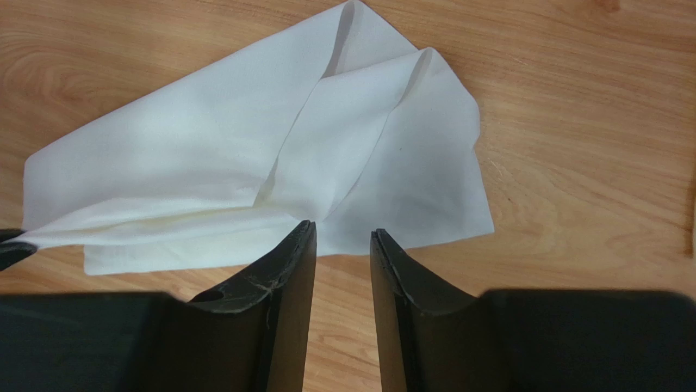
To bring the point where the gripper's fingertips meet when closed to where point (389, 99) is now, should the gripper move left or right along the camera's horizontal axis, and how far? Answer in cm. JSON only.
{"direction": "right", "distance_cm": 2.0}

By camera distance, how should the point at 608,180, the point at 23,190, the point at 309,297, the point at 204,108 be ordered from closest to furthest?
the point at 309,297, the point at 608,180, the point at 204,108, the point at 23,190

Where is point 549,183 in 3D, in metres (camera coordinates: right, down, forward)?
(0.088, -0.005, 0.149)

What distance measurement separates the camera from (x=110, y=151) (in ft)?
0.590

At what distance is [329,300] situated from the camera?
190mm

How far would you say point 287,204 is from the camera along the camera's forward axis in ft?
0.566

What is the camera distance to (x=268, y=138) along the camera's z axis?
0.536 feet

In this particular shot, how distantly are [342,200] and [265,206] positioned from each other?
0.039 meters

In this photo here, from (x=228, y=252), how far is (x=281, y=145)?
7.0cm

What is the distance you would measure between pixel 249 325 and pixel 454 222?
129 millimetres

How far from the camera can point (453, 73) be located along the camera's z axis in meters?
0.142

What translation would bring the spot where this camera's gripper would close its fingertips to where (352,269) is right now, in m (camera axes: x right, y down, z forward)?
(0.005, 0.021, 0.031)

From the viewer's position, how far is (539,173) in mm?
148

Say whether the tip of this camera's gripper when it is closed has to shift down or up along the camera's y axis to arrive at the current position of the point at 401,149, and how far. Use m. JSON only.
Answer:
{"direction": "up", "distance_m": 0.037}

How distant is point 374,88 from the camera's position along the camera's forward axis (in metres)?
0.147

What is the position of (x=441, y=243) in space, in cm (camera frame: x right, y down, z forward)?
(4.7, 2.3, 16.7)

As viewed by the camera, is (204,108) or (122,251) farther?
(122,251)

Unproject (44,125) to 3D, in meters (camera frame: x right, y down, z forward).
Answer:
(-0.165, -0.038, 0.192)

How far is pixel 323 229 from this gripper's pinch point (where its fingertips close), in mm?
27

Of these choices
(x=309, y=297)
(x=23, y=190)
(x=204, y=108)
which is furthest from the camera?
(x=23, y=190)

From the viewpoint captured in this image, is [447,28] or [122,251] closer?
[447,28]

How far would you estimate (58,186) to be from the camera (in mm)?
185

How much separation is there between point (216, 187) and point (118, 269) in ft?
0.317

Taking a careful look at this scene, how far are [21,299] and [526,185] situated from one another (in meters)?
0.161

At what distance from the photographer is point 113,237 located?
19.1 cm

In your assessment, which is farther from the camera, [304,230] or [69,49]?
[69,49]

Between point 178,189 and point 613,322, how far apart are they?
184 millimetres
